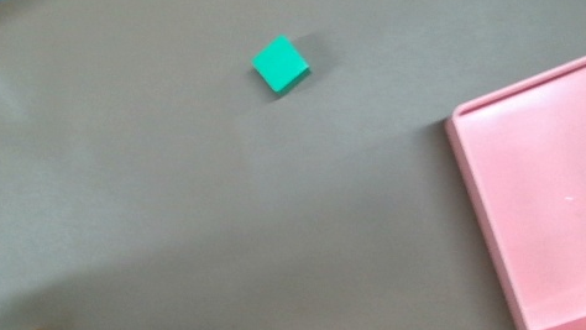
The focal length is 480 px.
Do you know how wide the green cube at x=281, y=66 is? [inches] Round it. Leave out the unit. 2
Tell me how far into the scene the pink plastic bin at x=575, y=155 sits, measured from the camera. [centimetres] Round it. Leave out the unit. 59
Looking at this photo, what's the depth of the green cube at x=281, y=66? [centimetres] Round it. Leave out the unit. 55
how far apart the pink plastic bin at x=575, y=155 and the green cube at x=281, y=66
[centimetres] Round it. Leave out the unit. 38
